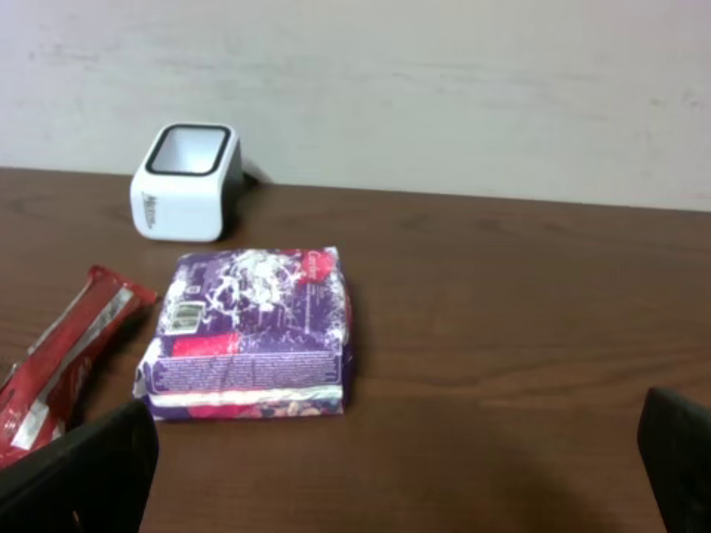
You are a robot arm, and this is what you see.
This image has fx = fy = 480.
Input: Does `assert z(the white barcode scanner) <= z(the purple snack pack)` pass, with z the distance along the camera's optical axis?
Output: No.
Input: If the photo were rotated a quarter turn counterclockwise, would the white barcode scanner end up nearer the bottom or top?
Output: Bottom.
